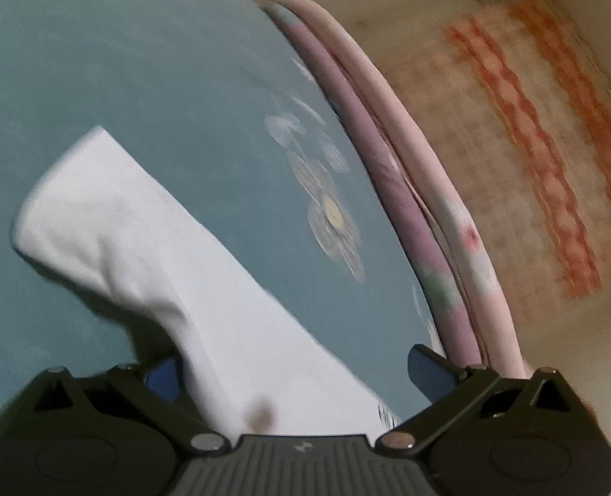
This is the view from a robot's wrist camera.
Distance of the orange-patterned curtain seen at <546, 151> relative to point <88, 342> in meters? Approx. 2.61 meters
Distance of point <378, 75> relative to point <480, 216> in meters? Approx. 1.64 meters
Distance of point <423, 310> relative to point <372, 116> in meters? Approx. 0.54 meters
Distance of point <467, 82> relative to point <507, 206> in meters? Approx. 0.94 meters
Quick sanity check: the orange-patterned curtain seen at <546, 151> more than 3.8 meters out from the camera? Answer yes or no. No
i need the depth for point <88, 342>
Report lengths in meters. Approx. 0.10 meters
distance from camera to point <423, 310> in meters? Approx. 0.72 meters
